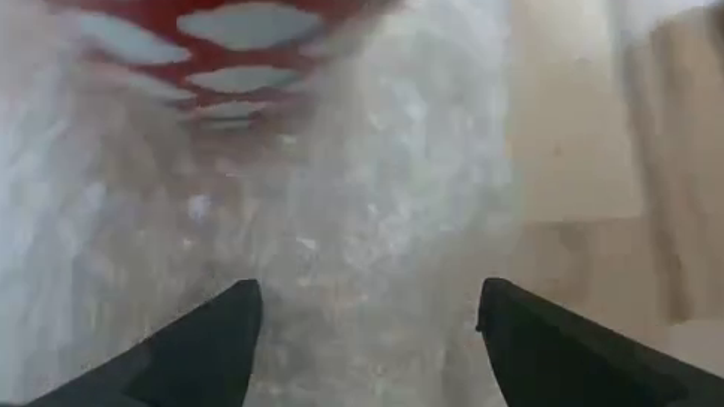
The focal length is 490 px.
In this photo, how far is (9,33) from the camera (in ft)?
0.352

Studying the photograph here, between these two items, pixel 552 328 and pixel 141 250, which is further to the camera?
pixel 141 250

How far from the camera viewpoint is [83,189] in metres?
0.105

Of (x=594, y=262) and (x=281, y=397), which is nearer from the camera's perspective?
(x=281, y=397)

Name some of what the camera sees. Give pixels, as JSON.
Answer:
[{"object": "mug", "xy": [234, 18]}]

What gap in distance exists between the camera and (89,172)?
106 mm

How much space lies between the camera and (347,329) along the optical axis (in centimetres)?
11.6

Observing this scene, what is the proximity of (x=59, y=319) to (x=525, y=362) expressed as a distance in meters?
0.094

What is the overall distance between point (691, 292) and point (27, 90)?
190 millimetres

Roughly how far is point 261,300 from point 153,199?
0.113 ft

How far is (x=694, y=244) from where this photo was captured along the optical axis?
15.8cm

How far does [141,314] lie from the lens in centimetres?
10.2

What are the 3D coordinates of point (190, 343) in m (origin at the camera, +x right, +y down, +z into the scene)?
(-0.026, 0.021, 0.070)

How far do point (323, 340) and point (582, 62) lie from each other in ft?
0.394

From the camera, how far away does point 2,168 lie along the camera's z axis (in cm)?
10.0

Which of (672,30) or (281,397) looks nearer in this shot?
(281,397)

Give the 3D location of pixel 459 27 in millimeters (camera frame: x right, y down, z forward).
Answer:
(29, -53, 149)

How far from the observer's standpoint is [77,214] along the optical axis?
0.339ft
